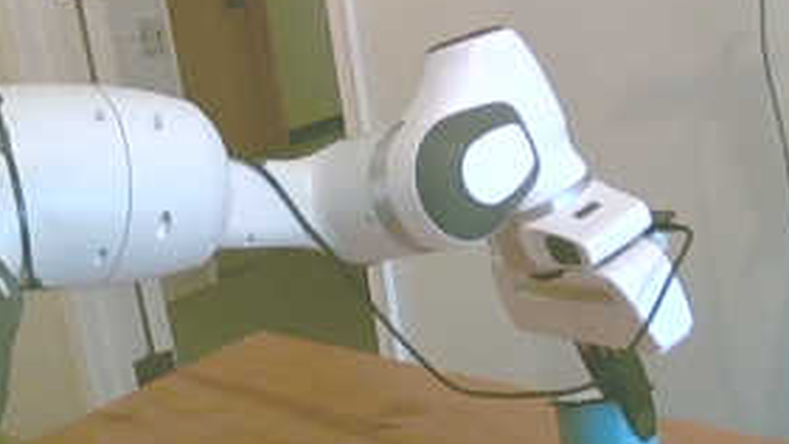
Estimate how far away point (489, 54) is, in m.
0.77
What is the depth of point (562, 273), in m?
0.82
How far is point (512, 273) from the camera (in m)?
0.90
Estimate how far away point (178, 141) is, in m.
0.57
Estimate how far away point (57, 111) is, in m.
0.54
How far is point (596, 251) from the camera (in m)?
0.76
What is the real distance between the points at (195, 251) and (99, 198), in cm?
6.9
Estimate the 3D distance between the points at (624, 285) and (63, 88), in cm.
39.1
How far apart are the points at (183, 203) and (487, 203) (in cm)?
22.2
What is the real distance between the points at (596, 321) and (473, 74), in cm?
20.8
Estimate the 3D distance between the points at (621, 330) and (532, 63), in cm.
20.1
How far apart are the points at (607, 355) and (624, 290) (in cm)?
10.7
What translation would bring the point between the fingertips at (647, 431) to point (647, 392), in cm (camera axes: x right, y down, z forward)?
-0.4, -3.4, -1.8
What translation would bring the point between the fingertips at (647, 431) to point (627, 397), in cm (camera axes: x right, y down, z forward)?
-2.0, -3.1, -2.6
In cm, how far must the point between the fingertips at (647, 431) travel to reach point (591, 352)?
8.0
